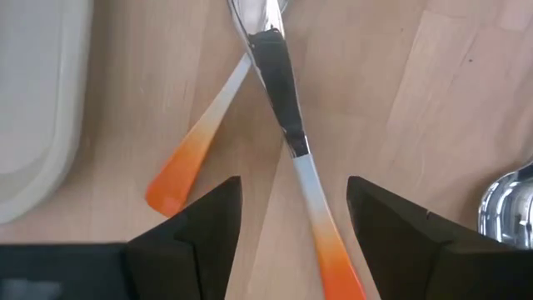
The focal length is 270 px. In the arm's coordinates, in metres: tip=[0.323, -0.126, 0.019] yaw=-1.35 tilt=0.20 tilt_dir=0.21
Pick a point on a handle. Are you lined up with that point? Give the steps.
Handle: pixel (171, 186)
Going straight down, the gripper lands at: (285, 177)
Gap right in the image ≈ -0.057 m
Gap up in the image ≈ -0.005 m
Image right, in the arm's axes = (cos(yaw), sin(yaw)) = (cos(-1.35), sin(-1.35)) = (0.219, -0.976)
Image up, in the arm's axes = (-sin(yaw), cos(yaw)) = (0.976, 0.219)
Move = gap right · image right + gap up · image up = -0.057 · (0.219, -0.976) + (-0.005) · (0.976, 0.219) = (-0.017, 0.055) m
New position = tip + move = (0.323, -0.126) + (-0.017, 0.055) = (0.306, -0.071) m
Length of the move = √((-0.017)² + 0.055²) = 0.058 m
Lined up (within 0.02 m)? 0.058 ≥ 0.02, so no
